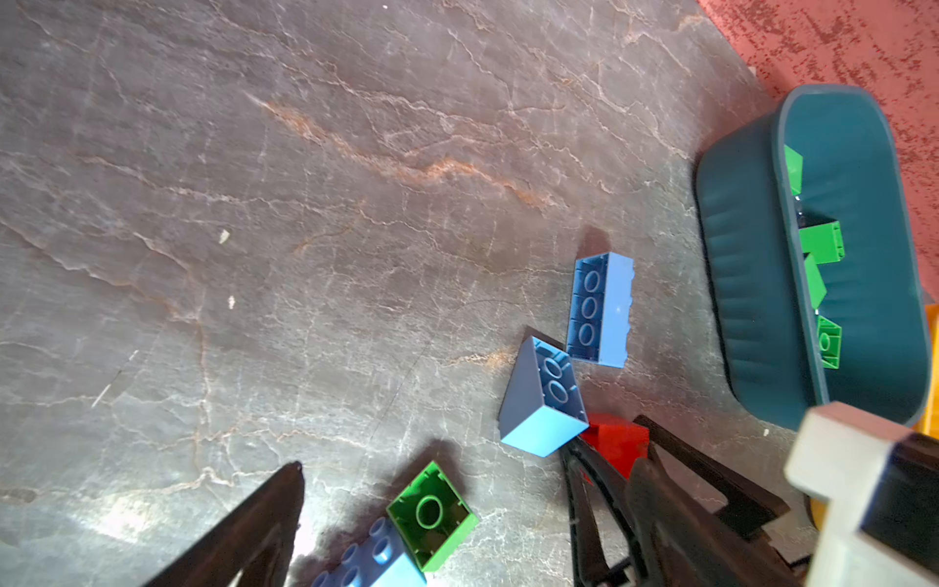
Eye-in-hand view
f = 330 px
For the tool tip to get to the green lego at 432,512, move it 1 in to the left, 3 in down and 2 in forward.
